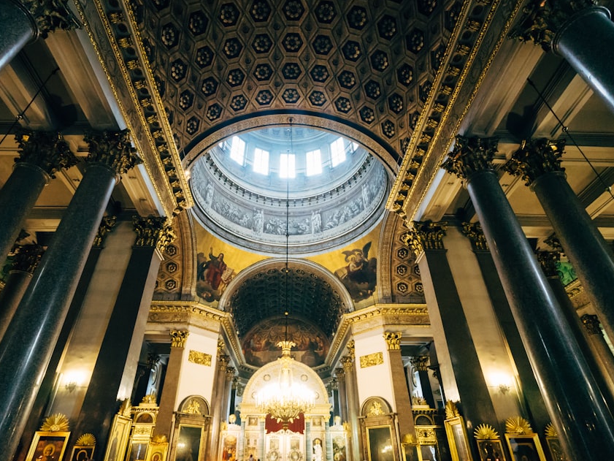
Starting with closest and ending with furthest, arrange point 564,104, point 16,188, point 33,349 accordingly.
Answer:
point 33,349, point 16,188, point 564,104

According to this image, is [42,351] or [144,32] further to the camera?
[144,32]

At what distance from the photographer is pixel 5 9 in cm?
352

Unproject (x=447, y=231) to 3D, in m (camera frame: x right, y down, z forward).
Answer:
(3.81, 0.02, 9.48)

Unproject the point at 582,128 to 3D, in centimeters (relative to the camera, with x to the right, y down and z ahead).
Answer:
(554, -206, 718)

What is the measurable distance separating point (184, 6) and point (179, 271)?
1087 centimetres

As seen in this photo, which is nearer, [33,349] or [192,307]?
[33,349]

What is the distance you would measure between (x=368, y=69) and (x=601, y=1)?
460 centimetres

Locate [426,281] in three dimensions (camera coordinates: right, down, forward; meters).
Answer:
(3.11, 1.34, 9.08)

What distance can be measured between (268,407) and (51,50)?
41.6 ft

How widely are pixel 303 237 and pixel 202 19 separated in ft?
41.0

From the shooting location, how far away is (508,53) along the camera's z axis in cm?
580

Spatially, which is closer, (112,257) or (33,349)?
(33,349)

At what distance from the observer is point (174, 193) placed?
9317 mm

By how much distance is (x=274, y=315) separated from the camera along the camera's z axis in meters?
24.0

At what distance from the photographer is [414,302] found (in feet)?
49.9

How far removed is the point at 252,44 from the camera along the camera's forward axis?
8.31m

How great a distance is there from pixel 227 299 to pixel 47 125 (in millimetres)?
11891

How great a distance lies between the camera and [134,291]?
25.8 ft

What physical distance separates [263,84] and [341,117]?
240 cm

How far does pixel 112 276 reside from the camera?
27.0ft

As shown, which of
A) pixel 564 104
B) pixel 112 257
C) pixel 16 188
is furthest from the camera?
pixel 112 257

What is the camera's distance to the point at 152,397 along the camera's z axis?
1104 cm
